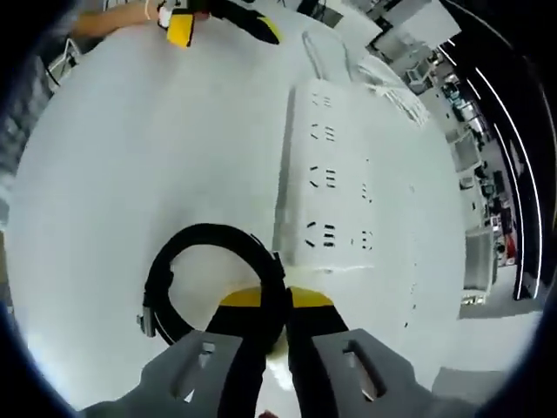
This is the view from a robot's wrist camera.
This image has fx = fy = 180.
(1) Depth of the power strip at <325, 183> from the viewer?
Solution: 15.0 cm
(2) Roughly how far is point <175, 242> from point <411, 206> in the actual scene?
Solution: 31.6 cm
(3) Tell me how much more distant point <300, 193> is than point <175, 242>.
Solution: 2.9 cm
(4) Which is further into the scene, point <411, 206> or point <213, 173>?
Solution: point <411, 206>
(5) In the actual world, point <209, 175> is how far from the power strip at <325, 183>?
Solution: 9.7 cm
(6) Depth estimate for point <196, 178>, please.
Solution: 13.7 cm
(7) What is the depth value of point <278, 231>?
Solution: 15.5 cm
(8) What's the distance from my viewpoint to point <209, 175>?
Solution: 14.2 cm
